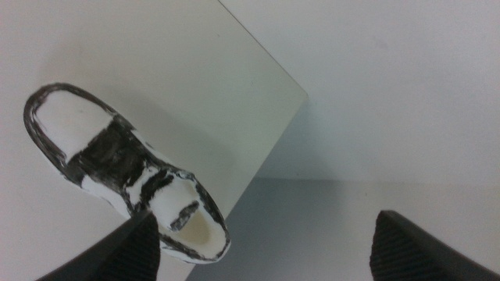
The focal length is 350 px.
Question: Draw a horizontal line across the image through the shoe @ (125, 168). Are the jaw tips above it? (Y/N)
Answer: N

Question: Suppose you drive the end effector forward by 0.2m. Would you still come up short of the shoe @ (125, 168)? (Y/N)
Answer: N

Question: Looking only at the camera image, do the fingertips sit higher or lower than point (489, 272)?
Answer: higher

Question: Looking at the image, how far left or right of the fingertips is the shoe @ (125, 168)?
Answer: 0.086m left

